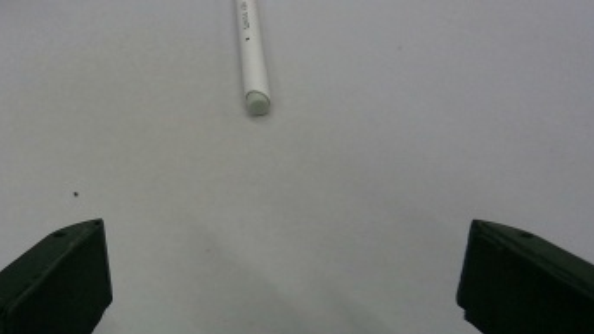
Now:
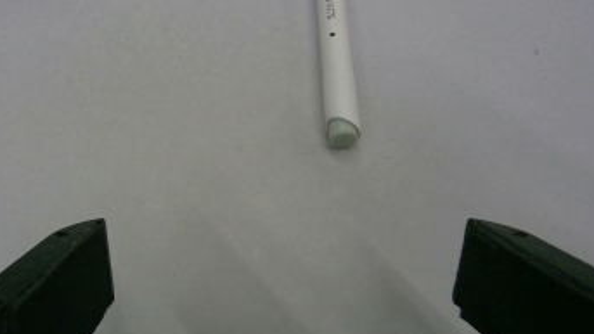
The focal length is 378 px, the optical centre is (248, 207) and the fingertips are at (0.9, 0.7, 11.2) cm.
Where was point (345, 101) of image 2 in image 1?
[258, 79]
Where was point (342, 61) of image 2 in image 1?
[255, 55]
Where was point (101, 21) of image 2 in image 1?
[69, 43]
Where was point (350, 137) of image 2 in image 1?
[263, 104]
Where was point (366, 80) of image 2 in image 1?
[276, 70]
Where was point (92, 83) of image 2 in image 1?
[64, 86]
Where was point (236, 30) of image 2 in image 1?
[176, 44]
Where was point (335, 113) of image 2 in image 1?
[250, 88]
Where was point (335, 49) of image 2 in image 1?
[250, 48]
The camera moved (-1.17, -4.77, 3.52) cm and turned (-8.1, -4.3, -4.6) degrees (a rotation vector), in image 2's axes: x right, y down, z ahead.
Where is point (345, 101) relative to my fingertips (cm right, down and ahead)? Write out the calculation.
Match in image 1: (258, 79)
Lens distortion: small
Without the rotation = (258, 79) rotated by (8.1, 4.3, 4.6) degrees = (301, 18)
Parallax in y = 18 - 101 = -83 px
Pixels from centre = 18 - 207 = -189 px
Depth = (focal length * move down - pixels from centre * move ahead) / parallax = (378 * (-4.77) - (-189) * 3.52) / (-83) = (-1803.06 - (-665.28)) / (-83) = -1137.78 / (-83) = 13.7 cm
Right of the camera = (x - centre x) * depth / focal length = (345 - 248) * 13.7 / 378 = 3.5 cm
Down from the camera = (y - centre y) * depth / focal length = (101 - 207) * 13.7 / 378 = -3.8 cm
Offset = (right, down, depth) - fingertips = (3.5, -3.8, 13.7) - (0.9, 0.7, 11.2) = (2.6, -4.5, 2.5) cm
Between the fingers? no
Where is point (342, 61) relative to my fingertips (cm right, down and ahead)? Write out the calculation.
Match in image 1: (255, 55)
Lens distortion: small
Without the rotation = (255, 55) rotated by (8.1, 4.3, 4.6) degrees = (300, -10)
Parallax in y = -10 - 61 = -71 px
Pixels from centre = -10 - 207 = -217 px
Depth = (focal length * move down - pixels from centre * move ahead) / parallax = (378 * (-4.77) - (-217) * 3.52) / (-71) = (-1803.06 - (-763.84)) / (-71) = -1039.22 / (-71) = 14.6 cm
Right of the camera = (x - centre x) * depth / focal length = (342 - 248) * 14.6 / 378 = 3.6 cm
Down from the camera = (y - centre y) * depth / focal length = (61 - 207) * 14.6 / 378 = -5.6 cm
Offset = (right, down, depth) - fingertips = (3.6, -5.6, 14.6) - (0.9, 0.7, 11.2) = (2.7, -6.3, 3.4) cm
Between the fingers? no
